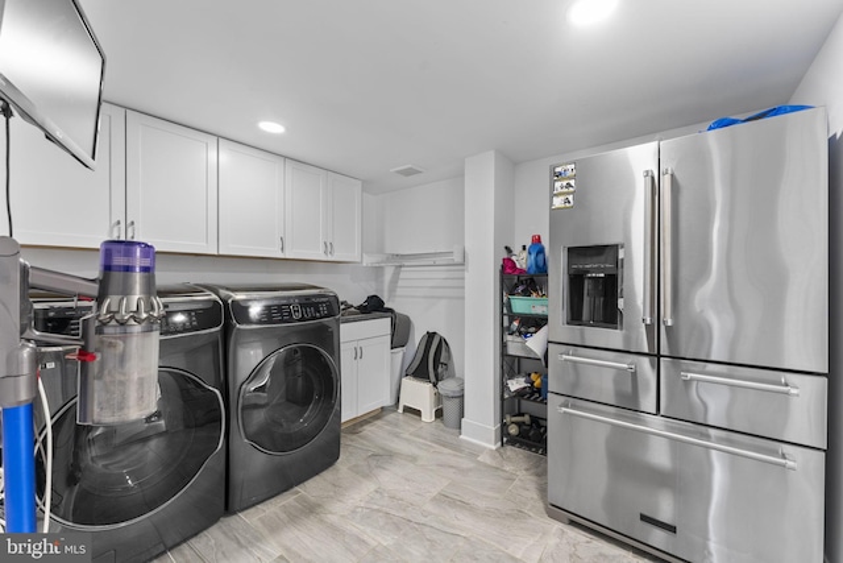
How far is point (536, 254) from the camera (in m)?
2.461
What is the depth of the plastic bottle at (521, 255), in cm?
263.4
